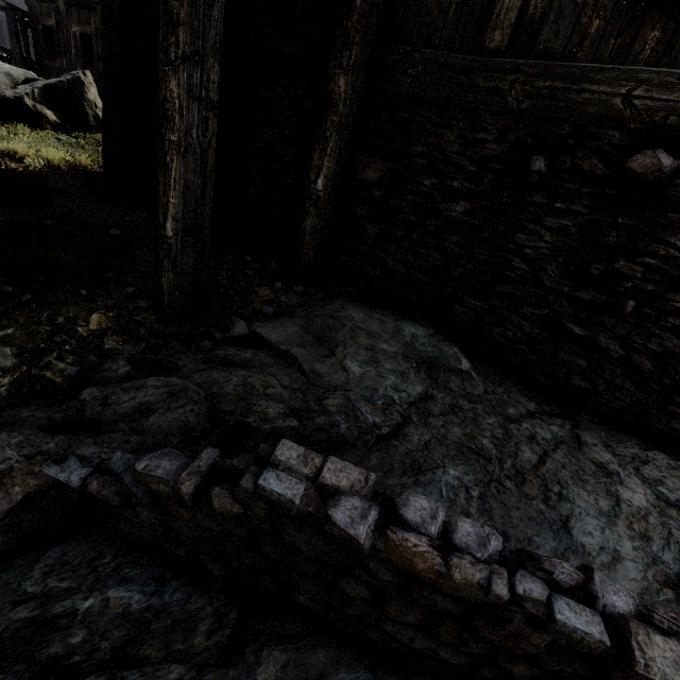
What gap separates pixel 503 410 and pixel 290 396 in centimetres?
214

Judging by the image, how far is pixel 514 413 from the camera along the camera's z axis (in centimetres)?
339

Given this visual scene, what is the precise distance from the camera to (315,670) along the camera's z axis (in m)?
1.54

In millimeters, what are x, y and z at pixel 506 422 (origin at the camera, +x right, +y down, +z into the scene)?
(1584, 784, 3238)

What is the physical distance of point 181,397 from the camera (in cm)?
234

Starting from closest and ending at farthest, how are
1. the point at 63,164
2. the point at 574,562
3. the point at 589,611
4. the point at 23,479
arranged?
the point at 589,611
the point at 23,479
the point at 574,562
the point at 63,164

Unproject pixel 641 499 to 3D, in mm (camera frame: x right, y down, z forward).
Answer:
(2445, 1298, 2760)

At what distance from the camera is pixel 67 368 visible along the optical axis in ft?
8.71

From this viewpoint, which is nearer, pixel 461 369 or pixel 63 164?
pixel 461 369

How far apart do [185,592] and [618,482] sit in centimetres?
334

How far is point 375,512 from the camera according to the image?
127 cm

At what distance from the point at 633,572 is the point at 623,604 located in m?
1.44

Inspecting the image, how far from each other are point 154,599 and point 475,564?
157 cm

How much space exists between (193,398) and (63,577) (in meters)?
1.08

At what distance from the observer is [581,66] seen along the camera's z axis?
301 cm

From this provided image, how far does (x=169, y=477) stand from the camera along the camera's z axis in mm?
1502

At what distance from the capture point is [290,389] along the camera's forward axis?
9.46 ft

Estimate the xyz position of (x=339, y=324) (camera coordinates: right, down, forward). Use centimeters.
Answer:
(-1, -17, 379)

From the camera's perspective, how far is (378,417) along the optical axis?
2.79 m

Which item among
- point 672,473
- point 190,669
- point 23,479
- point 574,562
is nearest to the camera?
point 190,669

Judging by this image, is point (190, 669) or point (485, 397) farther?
point (485, 397)

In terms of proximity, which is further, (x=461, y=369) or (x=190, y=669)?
(x=461, y=369)

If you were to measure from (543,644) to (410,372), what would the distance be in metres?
2.43
